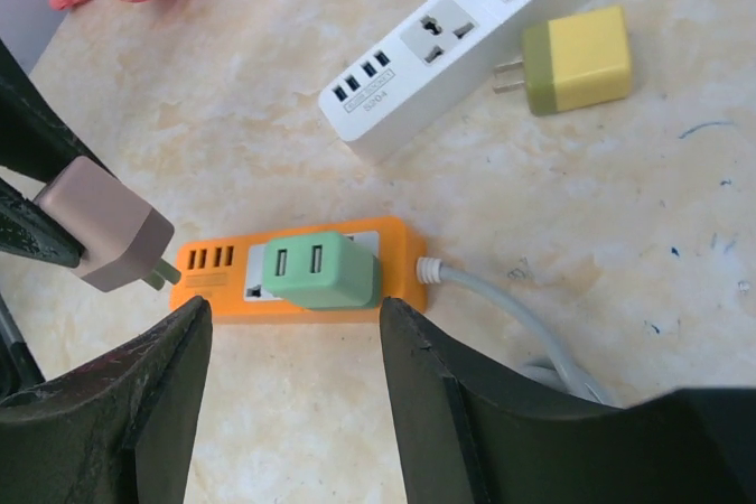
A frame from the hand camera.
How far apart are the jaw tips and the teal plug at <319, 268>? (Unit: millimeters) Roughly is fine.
Roughly 55 mm.

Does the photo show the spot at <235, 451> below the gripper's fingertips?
Yes.

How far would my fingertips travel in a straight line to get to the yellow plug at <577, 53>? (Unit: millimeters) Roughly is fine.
Roughly 184 mm.

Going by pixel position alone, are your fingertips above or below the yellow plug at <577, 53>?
Below.

